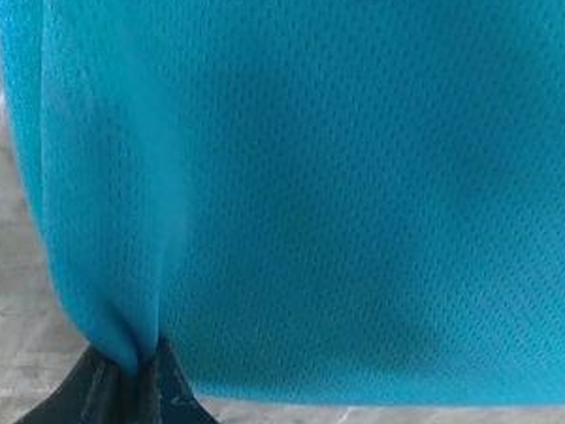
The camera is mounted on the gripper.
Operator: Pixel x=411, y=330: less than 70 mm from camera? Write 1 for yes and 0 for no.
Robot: 0
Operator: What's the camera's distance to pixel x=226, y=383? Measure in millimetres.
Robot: The camera sees pixel x=226, y=383 at a depth of 151 mm.
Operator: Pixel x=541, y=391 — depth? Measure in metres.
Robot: Pixel x=541, y=391 appears at a camera distance of 0.167 m.
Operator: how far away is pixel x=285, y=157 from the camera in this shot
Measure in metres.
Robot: Seen from the camera, pixel x=285, y=157 lies at a depth of 0.119 m.
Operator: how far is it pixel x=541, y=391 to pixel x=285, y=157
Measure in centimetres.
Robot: The vector from pixel x=541, y=391 to pixel x=285, y=157 has a length of 8.7 cm.
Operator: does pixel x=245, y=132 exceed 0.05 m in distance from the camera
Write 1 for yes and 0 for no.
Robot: 1
